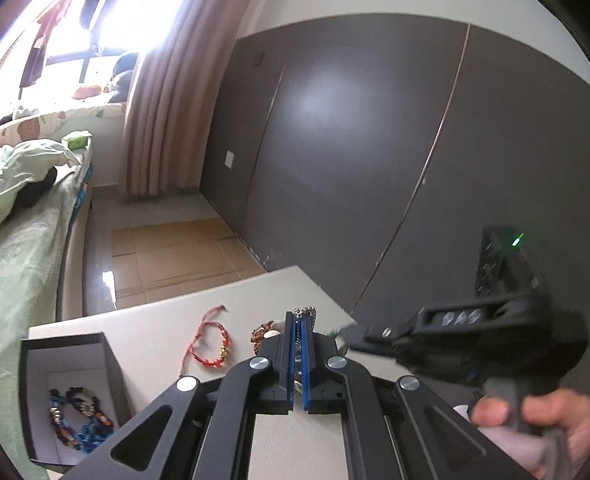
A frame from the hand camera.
Question: Give a pixel on a cream-white desk, and its distance along the optical axis in mm.
Answer: (164,319), 237mm

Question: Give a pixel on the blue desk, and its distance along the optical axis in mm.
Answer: no blue desk visible

Question: What's the distance to the point at (414,124) from the camera position?
Answer: 519mm

